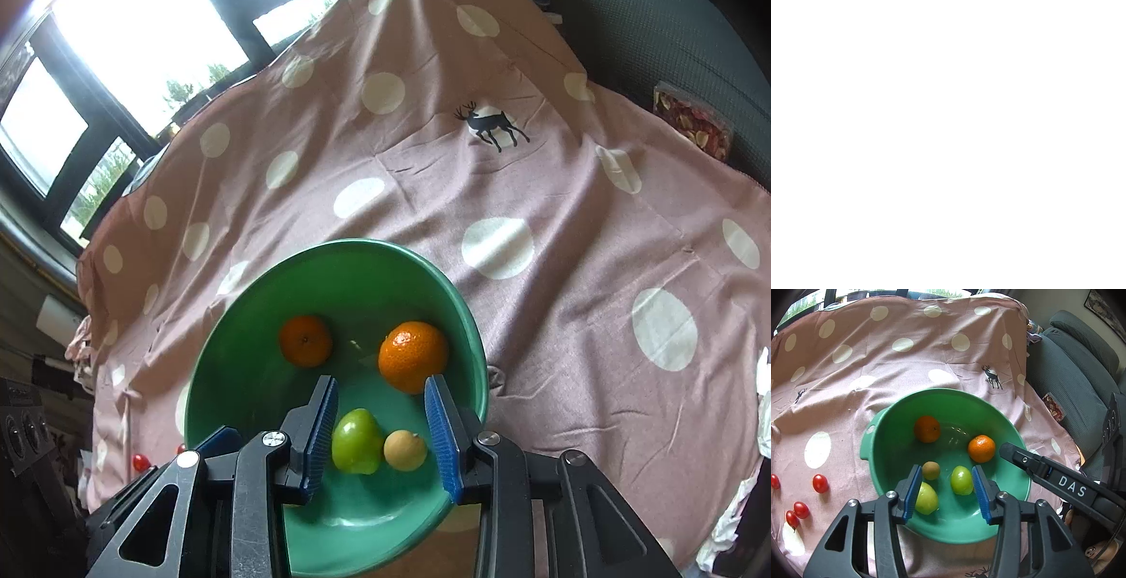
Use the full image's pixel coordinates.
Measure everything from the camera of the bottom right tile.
- How far off is the green bowl seen at (872,444) from the spotted cloth seen at (904,367)? Round it.
- 28 centimeters.
- quick check: the spotted cloth seen at (904,367) or pixel (1027,355) closer to cam?
- The spotted cloth seen at (904,367).
- How far away from the viewer does pixel (1044,391) sit? Round it.
- 46 centimeters.
